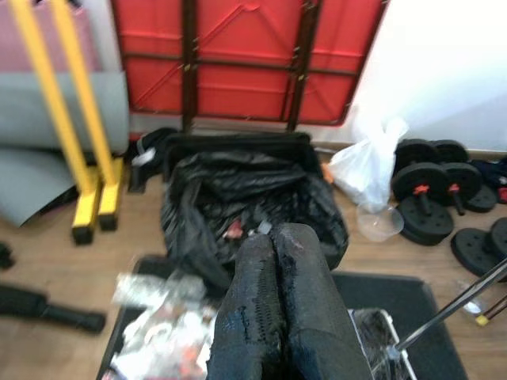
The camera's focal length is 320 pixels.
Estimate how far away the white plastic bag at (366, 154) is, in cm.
122.4
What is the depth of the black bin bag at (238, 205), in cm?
87.2
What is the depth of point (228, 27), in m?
1.01
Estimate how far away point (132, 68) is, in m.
1.08
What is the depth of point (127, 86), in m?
1.12
